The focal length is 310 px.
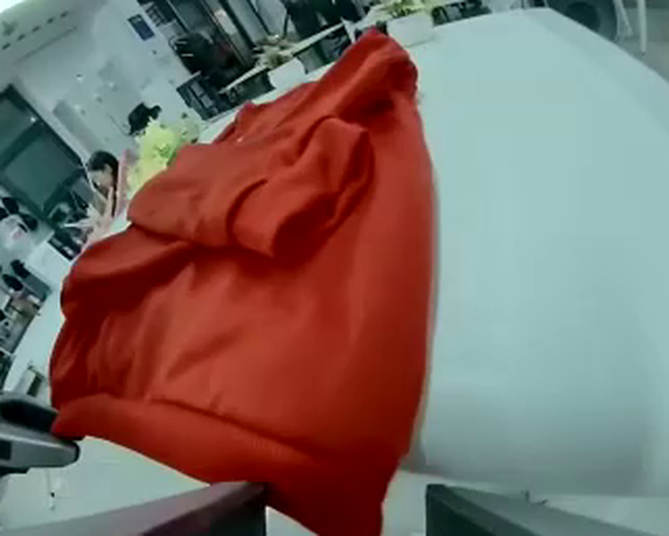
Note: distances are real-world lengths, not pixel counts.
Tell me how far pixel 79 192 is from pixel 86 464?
3608 mm

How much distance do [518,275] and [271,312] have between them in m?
0.116

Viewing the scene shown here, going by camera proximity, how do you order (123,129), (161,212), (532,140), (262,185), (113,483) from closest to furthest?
1. (532,140)
2. (262,185)
3. (161,212)
4. (113,483)
5. (123,129)

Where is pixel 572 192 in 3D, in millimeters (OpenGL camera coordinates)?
(105, 38, -122)

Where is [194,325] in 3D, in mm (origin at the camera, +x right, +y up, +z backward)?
(-86, -33, -180)

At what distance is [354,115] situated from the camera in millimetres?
233

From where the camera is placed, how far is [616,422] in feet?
0.209

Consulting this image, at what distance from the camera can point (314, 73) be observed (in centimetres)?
54.1

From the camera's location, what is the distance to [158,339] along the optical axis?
7.79 inches

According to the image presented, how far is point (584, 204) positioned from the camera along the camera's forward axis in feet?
0.378

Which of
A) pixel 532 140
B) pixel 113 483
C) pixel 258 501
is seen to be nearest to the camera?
pixel 258 501

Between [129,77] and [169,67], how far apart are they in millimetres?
879

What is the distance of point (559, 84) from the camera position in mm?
192

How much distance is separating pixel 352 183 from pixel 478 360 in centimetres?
12.3

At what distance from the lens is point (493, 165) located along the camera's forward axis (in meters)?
0.159

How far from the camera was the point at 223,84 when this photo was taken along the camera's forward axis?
5.305 meters

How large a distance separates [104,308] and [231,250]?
0.146m

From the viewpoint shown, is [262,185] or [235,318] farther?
[262,185]

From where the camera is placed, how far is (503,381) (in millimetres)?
91

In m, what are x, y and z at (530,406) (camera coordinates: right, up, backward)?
(0.062, -0.041, -0.081)

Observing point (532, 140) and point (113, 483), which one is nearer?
point (532, 140)

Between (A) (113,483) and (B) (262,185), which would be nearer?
(B) (262,185)

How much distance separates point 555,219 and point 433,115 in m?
0.148
